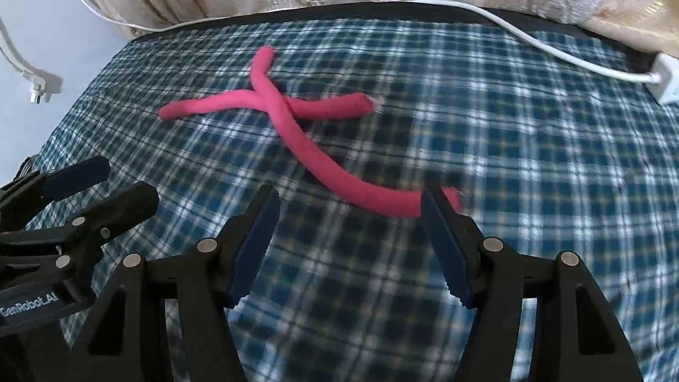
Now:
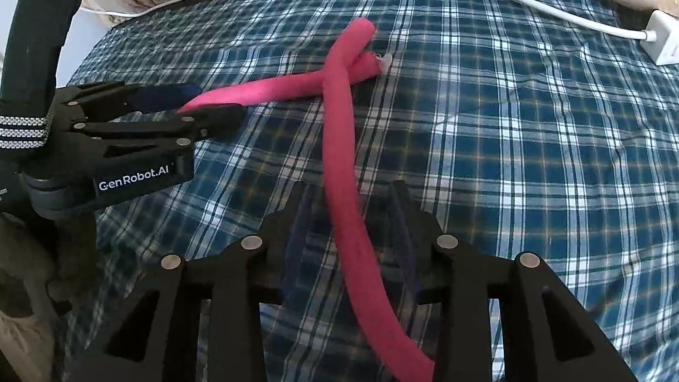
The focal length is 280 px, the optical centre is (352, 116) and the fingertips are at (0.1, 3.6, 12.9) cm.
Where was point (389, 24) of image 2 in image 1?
[421, 67]
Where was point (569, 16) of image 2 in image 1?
[583, 62]
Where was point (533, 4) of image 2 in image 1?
[551, 51]
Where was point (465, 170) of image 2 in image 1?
[490, 205]
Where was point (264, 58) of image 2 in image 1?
[305, 93]
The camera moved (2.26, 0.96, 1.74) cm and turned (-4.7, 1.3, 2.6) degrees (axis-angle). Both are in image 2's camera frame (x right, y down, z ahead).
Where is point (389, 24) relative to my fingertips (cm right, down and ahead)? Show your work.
Match in image 1: (421, 67)
Lens distortion: small
Without the rotation = (421, 67) rotated by (4.7, -1.3, -2.6) degrees = (413, 40)
Disparity in x = 413 - 389 = 24 px
Pixels from centre = 413 - 352 = 61 px
Depth = (focal length * move right - pixels from centre * move ahead) / disparity = (280 * 2.26 - 61 * 1.74) / 24 = (632.8 - 106.14) / 24 = 526.66 / 24 = 21.9 cm
Right of the camera: about 3.1 cm
Down from the camera: about -7.6 cm
From the fingertips = (right, down, depth) - fingertips = (3.1, -7.6, 21.9) - (0.1, 3.6, 12.9) = (3.0, -11.2, 9.0) cm
Would closing now pinch that exact spot? no
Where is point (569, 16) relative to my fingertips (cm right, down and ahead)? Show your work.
Match in image 1: (583, 62)
Lens distortion: too large to triangulate
Depth: about 17.6 cm
Right of the camera: about 18.8 cm
Down from the camera: about -8.7 cm
From the fingertips = (right, down, depth) - fingertips = (18.8, -8.7, 17.6) - (0.1, 3.6, 12.9) = (18.7, -12.3, 4.7) cm
Would closing now pinch that exact spot? no
